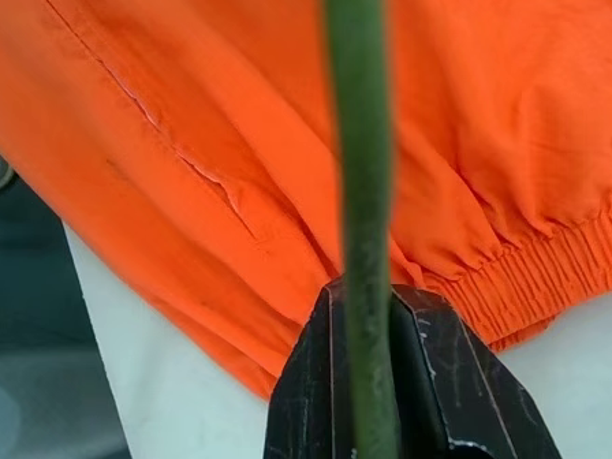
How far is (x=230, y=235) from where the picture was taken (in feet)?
0.501

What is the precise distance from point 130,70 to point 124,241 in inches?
1.97

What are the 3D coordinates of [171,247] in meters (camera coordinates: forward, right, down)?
(0.161, -0.039, 0.006)

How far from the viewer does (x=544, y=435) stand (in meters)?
0.060

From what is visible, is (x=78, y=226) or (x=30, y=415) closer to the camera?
(x=78, y=226)

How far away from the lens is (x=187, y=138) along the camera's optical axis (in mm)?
159

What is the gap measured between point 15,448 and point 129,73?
0.972 feet

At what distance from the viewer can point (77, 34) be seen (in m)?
0.164

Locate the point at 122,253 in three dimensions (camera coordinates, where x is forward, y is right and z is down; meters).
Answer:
(0.164, -0.055, 0.007)

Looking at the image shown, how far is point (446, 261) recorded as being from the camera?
4.97 inches

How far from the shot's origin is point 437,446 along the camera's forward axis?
0.058 m

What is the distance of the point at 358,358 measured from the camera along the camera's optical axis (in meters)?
0.068

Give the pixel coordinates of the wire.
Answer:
(354, 99)

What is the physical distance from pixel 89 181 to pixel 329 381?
128 mm

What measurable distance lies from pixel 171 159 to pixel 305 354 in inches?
4.04

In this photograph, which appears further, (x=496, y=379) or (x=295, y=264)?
(x=295, y=264)

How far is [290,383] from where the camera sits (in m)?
0.068

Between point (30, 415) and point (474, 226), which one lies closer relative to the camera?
point (474, 226)
